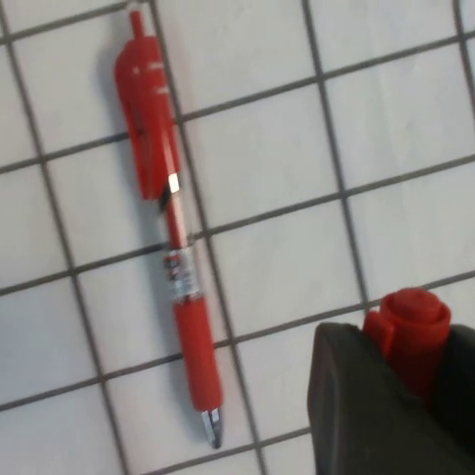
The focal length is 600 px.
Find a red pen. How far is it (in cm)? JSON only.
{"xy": [139, 69], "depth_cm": 20.3}
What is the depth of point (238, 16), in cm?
21.1
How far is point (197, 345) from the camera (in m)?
0.213
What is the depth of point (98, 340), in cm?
22.2
